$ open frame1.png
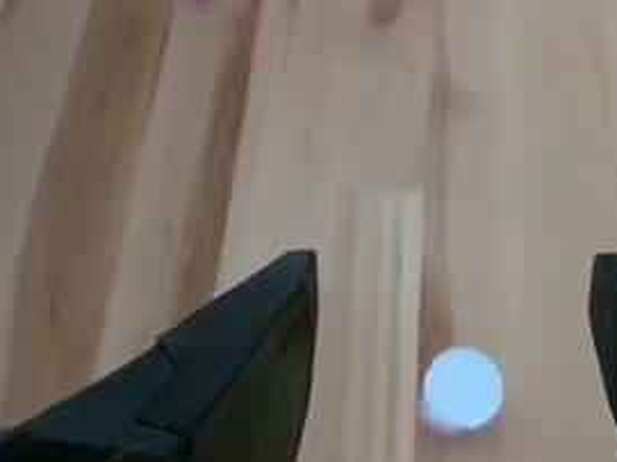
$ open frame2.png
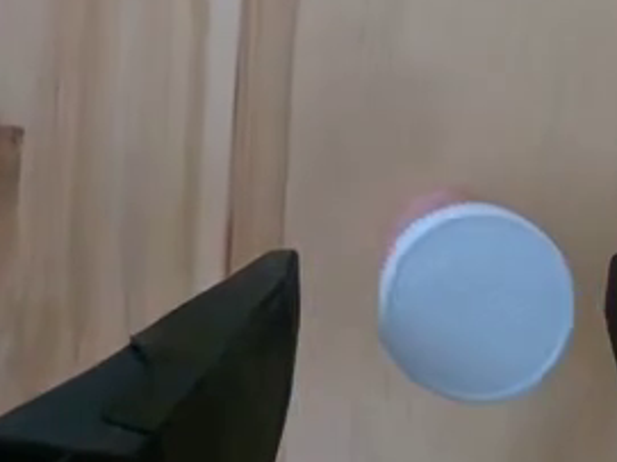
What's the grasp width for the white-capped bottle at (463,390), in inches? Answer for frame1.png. Best guess: 1.1 inches.
